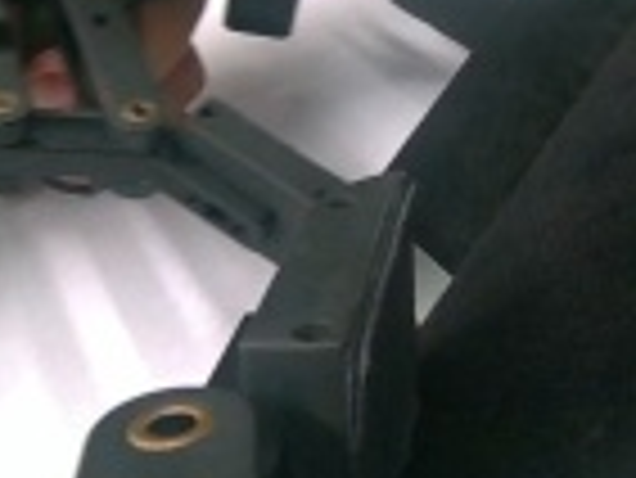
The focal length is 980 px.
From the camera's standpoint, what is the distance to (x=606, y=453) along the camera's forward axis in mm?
77

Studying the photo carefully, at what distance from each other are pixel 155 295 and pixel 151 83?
76 millimetres

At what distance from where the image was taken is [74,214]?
297mm

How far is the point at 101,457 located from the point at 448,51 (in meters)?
0.21

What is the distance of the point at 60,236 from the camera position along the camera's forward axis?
0.29m

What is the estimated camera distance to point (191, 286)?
248 mm

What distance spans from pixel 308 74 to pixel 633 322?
0.687ft

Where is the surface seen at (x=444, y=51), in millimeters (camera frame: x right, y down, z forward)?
(34, -50, 261)

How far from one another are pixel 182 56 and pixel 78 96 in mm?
59

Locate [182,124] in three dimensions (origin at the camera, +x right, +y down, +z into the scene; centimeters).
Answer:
(-2.4, -2.1, 18.6)

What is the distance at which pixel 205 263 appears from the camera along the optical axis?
0.25 meters

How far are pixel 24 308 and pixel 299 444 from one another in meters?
0.21

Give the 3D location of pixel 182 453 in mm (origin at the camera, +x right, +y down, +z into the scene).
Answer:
(-9, 14, 70)

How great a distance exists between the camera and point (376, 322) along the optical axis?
0.264ft

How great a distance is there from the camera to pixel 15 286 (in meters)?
0.29

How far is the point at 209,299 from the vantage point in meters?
0.24

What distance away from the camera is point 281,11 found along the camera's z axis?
0.832 ft
